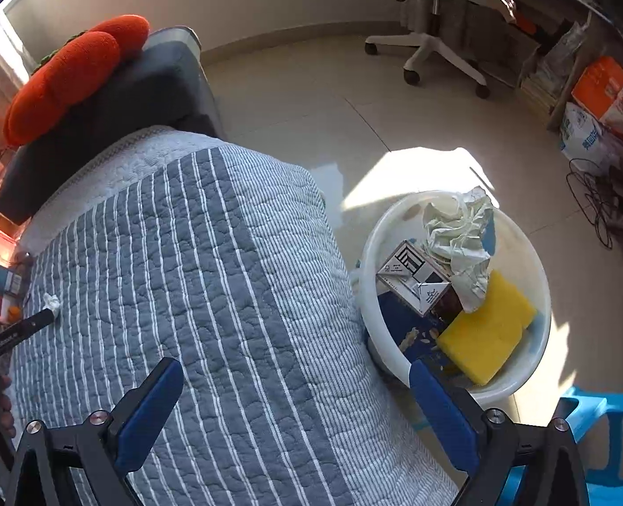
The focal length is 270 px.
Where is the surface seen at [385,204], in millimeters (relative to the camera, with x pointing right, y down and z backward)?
(160, -107, -572)

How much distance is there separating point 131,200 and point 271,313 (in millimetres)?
234

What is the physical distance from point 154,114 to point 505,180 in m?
0.830

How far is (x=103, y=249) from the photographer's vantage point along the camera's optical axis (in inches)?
10.31

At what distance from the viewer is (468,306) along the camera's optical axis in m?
0.179

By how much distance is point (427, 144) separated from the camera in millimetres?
655

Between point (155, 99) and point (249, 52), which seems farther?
point (249, 52)

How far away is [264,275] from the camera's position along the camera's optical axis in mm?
234

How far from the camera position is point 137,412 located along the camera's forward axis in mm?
60

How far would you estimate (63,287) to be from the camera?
241mm

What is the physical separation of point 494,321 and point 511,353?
0.120 ft

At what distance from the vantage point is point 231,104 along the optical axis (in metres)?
0.802

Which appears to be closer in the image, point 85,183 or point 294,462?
point 294,462

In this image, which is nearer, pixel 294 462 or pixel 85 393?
pixel 294 462

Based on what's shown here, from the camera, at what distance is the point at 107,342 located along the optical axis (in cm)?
21.2

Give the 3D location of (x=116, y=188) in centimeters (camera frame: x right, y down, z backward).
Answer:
(-26.6, -9.7, -30.0)

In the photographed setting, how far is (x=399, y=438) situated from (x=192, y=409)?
0.181 m

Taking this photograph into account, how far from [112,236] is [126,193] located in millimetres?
61

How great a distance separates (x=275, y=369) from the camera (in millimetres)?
198

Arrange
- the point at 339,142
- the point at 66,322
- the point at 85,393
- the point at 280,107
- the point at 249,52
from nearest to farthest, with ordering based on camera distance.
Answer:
the point at 85,393, the point at 66,322, the point at 339,142, the point at 280,107, the point at 249,52

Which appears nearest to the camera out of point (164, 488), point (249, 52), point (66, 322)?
point (164, 488)

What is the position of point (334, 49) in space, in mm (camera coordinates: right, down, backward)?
(120, -933, -985)

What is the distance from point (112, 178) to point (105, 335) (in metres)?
0.233
